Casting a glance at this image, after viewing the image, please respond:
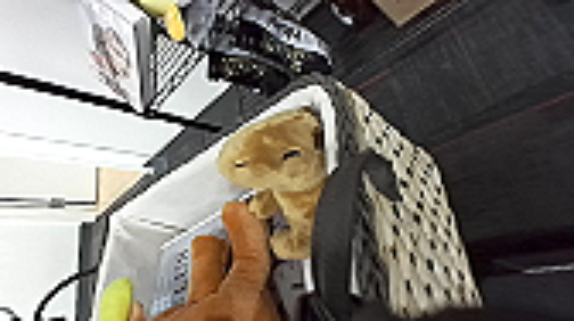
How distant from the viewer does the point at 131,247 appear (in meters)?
0.381

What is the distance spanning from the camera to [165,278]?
365mm

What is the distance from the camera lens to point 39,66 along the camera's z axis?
67.0 centimetres

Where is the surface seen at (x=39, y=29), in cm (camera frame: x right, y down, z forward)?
(-47.7, -26.8, 59.0)

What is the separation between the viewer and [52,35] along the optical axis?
61.6 centimetres

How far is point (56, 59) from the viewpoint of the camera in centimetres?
67.1

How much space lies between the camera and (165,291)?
0.355m

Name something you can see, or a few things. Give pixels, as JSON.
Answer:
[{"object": "tan plush", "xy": [278, 165]}]

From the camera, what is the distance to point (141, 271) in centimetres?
38.1

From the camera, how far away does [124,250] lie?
14.85 inches
